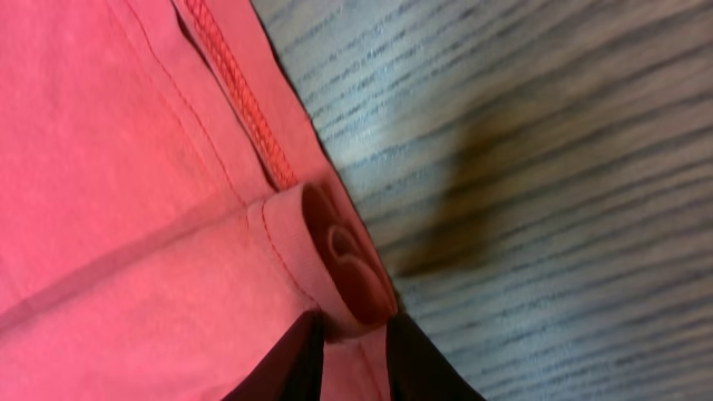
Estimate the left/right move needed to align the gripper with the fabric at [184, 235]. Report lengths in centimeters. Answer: Left: 5.8 centimeters
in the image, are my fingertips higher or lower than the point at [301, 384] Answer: Higher
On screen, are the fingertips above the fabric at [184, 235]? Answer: No
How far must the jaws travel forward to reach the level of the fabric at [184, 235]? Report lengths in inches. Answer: 1.4 inches
